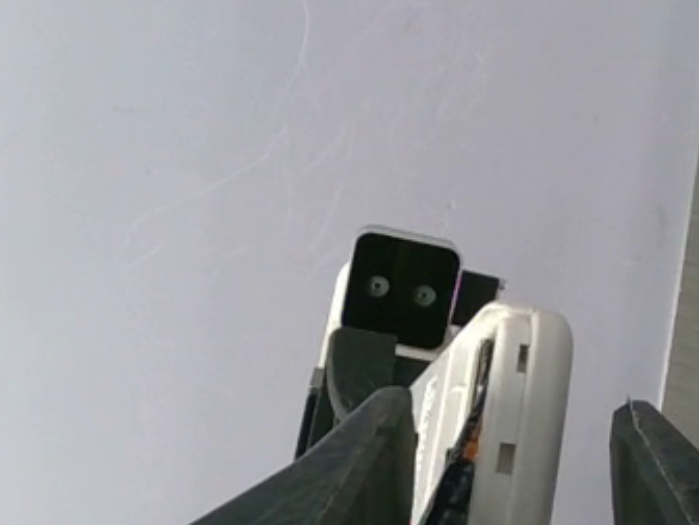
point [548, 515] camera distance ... 13.5 centimetres.
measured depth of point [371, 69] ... 69.9 centimetres.
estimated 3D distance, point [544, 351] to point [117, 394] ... 59.3 centimetres.
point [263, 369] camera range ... 70.7 centimetres.
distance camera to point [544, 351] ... 14.2 centimetres.
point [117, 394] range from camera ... 69.6 centimetres.
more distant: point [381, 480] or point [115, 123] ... Point [115, 123].
